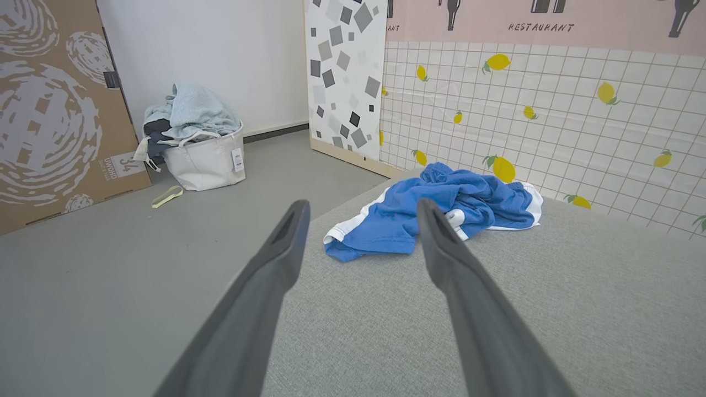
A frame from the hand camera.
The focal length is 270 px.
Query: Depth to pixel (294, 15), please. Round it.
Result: 174 centimeters
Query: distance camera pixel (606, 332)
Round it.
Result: 23 centimeters
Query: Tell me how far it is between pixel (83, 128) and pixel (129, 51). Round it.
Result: 46 centimeters
